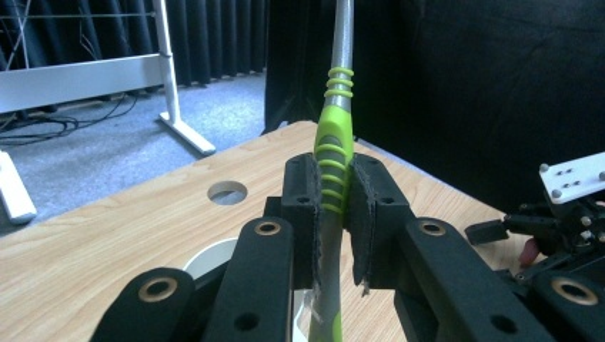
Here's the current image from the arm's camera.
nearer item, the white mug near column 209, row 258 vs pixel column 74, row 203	The white mug near column 209, row 258
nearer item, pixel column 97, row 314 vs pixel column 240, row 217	Pixel column 97, row 314
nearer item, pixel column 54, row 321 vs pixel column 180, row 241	Pixel column 54, row 321
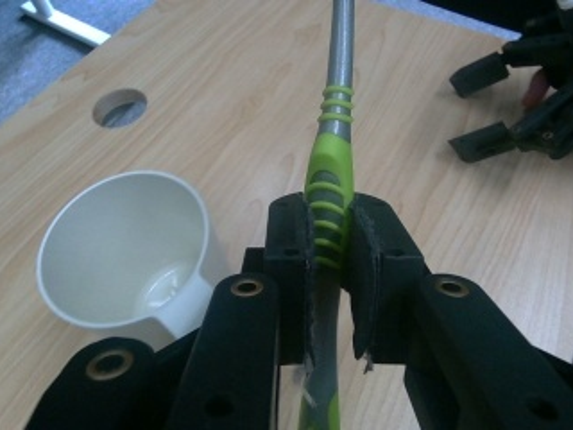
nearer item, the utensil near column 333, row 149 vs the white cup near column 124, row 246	The utensil
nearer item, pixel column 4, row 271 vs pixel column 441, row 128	Pixel column 4, row 271
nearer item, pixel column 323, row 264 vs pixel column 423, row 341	Pixel column 423, row 341
